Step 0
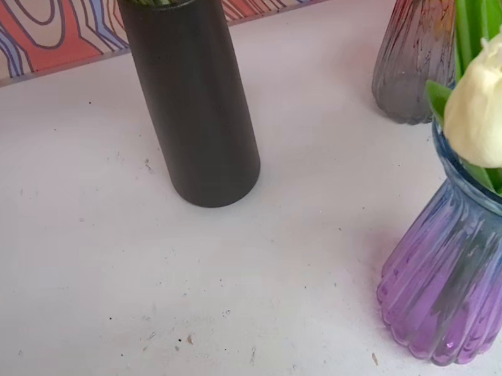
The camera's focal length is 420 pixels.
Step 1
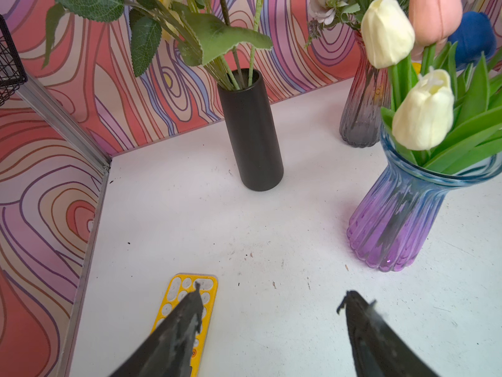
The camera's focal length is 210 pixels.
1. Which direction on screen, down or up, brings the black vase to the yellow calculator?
Down.
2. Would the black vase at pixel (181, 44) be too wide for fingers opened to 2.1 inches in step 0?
Yes.
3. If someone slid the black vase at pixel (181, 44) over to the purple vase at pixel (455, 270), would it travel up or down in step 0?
Down.
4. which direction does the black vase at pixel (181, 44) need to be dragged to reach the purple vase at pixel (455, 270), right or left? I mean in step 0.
Right.
